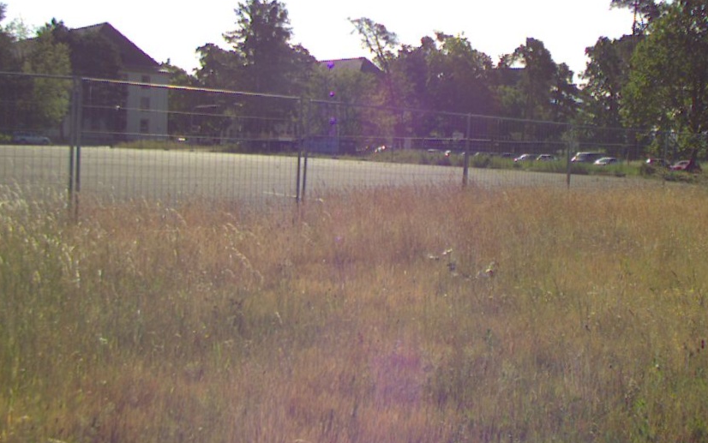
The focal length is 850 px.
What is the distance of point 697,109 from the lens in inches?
1957

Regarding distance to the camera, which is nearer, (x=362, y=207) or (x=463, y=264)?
(x=463, y=264)

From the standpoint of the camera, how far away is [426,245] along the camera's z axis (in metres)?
9.27

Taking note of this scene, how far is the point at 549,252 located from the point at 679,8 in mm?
47916

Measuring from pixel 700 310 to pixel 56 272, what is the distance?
454cm

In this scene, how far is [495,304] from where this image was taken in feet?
21.8

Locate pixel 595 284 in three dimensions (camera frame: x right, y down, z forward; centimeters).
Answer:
(203, 51, 726)

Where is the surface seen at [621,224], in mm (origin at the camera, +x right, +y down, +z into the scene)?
(3062, 16, 9890)

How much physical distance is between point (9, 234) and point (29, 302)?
42.5 inches

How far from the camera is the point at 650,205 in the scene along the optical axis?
412 inches

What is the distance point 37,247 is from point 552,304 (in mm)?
3700

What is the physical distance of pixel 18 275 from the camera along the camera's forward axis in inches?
196

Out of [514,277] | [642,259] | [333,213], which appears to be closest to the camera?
[514,277]

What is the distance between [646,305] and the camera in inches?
255

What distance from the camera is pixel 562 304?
638 centimetres

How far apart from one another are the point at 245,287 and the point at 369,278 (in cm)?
200

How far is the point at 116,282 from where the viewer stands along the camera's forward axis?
207 inches

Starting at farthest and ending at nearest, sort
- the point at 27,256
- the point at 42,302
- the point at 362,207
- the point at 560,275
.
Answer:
the point at 362,207, the point at 560,275, the point at 27,256, the point at 42,302

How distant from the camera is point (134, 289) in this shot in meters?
4.76

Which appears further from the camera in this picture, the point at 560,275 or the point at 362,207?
the point at 362,207

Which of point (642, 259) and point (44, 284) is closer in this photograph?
point (44, 284)

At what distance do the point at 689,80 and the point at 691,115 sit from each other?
16.9ft

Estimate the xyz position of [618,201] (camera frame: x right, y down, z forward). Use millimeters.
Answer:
(3216, -240, 10475)
